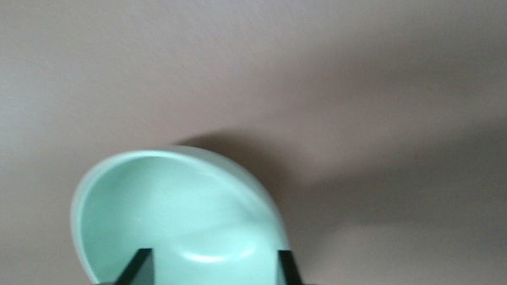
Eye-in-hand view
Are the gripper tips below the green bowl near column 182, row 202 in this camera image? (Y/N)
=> Y.
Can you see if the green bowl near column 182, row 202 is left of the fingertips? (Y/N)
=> Y
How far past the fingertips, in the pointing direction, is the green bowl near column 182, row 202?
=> About 6.7 cm along the axis.
